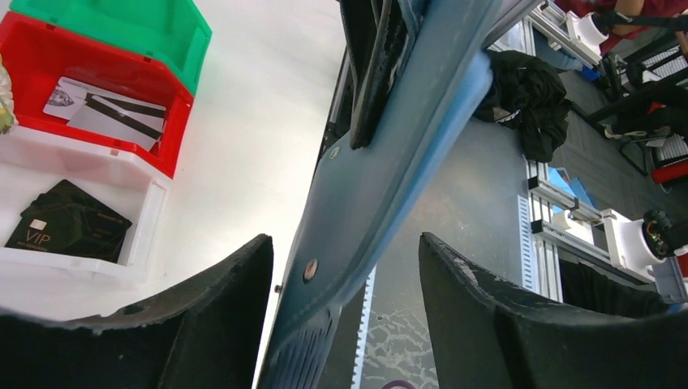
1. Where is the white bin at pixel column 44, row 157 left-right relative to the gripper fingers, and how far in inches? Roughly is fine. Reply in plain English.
Approximately 12 in to the left.
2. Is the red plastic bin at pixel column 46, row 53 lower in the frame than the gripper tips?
No.
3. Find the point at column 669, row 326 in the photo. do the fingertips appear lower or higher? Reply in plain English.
The fingertips are higher in the photo.
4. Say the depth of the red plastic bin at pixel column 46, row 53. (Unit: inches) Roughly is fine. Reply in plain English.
It's about 15 in away.
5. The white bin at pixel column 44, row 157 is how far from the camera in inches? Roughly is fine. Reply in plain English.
About 14 in.
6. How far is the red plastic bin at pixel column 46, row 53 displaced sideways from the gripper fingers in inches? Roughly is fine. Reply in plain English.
13 in to the left or so.
